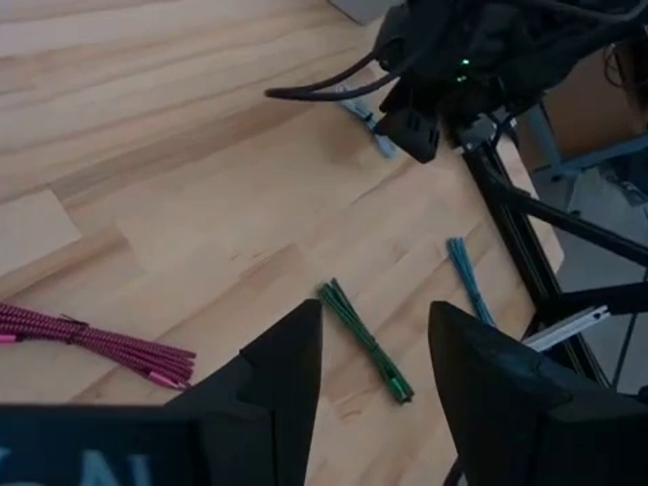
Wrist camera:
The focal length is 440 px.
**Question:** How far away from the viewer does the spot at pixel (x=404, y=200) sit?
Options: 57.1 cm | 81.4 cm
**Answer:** 57.1 cm

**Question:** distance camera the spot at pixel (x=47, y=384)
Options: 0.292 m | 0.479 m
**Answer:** 0.292 m

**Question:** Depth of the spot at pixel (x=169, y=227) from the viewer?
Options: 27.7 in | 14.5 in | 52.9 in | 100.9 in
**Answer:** 14.5 in

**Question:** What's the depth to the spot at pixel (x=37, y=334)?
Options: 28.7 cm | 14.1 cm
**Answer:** 28.7 cm

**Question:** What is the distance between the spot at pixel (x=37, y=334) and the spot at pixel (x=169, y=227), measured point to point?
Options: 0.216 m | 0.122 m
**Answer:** 0.122 m

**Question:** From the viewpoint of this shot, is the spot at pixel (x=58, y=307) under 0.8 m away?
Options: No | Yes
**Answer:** Yes

